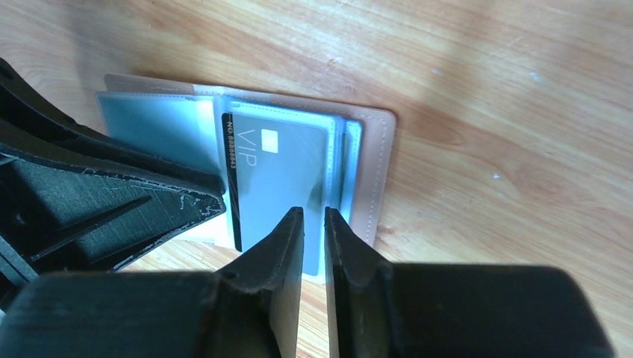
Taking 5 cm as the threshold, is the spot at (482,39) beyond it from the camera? yes
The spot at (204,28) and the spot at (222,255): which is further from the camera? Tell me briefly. The more distant is the spot at (222,255).
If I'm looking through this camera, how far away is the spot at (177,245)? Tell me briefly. I'd say 23.9 cm.
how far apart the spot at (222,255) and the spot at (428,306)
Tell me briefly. Roughly 21.1 cm.
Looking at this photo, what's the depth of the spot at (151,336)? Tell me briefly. 3.0 cm from the camera.
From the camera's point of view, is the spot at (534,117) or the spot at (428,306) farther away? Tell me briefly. I'd go with the spot at (534,117).
